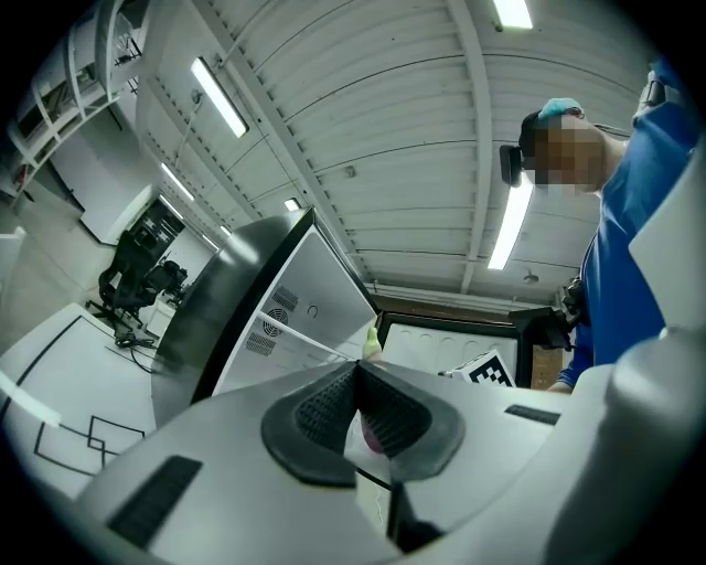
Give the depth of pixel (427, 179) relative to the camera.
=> 156 centimeters
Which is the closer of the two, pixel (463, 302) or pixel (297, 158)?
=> Pixel (297, 158)
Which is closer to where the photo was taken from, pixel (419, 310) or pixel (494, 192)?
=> Pixel (494, 192)
